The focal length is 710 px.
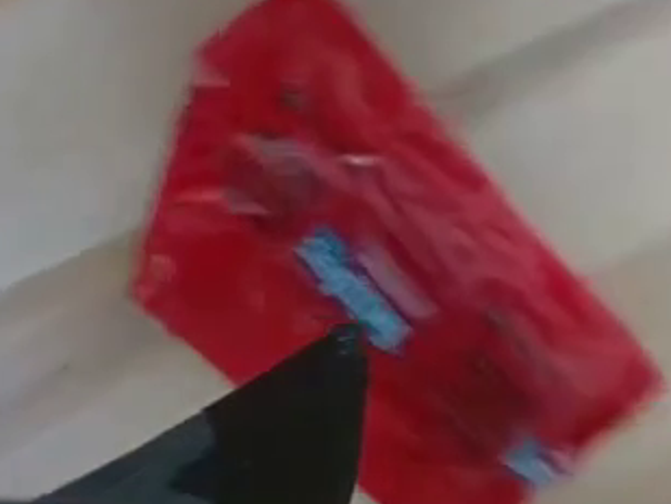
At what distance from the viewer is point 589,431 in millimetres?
143

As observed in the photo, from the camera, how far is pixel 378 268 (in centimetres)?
13.4

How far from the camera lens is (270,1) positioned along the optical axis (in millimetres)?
130

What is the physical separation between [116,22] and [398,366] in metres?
0.081

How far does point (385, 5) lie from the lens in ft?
0.428

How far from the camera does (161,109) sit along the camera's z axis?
0.450 ft

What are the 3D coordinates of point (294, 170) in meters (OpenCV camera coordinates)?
(-0.007, -0.015, 0.132)

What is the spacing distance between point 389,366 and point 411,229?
27 mm

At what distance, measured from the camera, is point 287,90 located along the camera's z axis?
0.429 feet

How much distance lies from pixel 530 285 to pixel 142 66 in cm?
8.4

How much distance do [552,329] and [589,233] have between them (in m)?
0.021

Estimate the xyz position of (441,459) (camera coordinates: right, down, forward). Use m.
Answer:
(0.022, 0.042, 0.142)

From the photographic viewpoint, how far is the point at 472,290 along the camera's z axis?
136mm

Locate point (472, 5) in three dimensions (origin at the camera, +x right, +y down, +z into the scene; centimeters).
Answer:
(2.6, -4.7, 12.9)

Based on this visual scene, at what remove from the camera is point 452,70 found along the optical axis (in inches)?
5.20

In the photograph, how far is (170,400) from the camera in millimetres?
150

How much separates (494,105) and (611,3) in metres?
0.030
